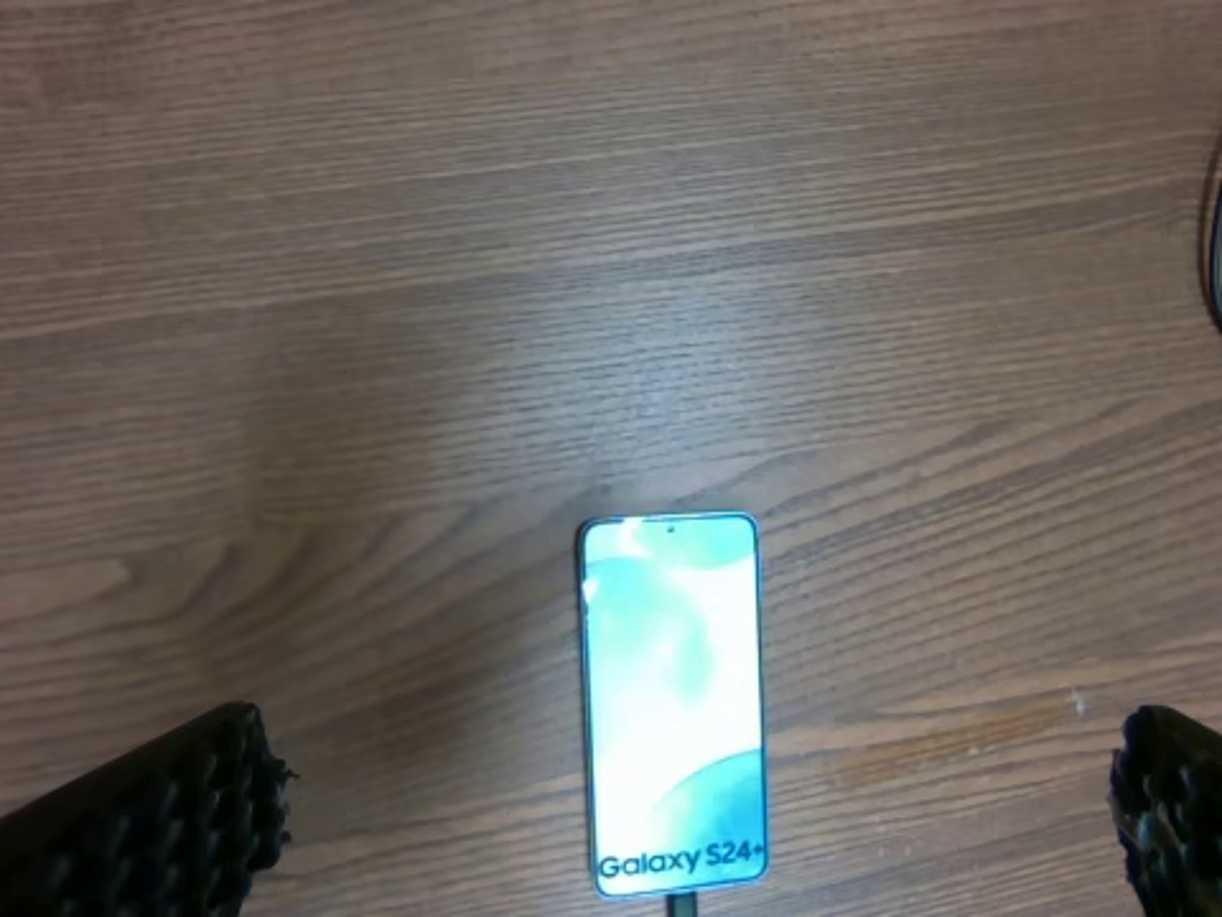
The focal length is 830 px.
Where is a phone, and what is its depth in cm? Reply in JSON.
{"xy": [668, 569], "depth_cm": 34.2}
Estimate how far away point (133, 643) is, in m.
0.313
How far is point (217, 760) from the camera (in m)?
0.086
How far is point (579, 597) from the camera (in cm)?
34.2
